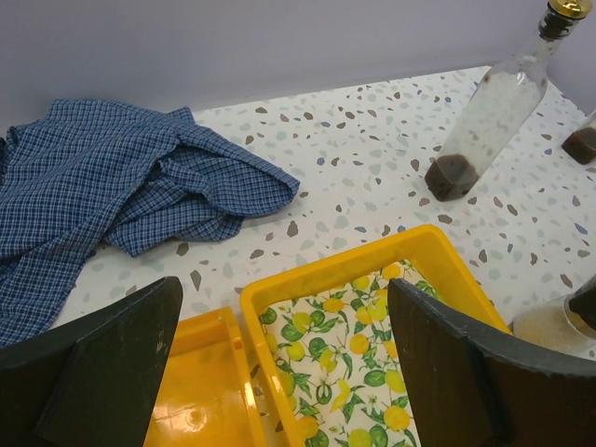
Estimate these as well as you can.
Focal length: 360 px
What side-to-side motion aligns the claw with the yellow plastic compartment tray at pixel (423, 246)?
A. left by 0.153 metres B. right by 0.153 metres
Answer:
B
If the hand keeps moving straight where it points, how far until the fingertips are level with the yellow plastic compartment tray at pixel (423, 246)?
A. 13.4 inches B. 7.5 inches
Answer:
B
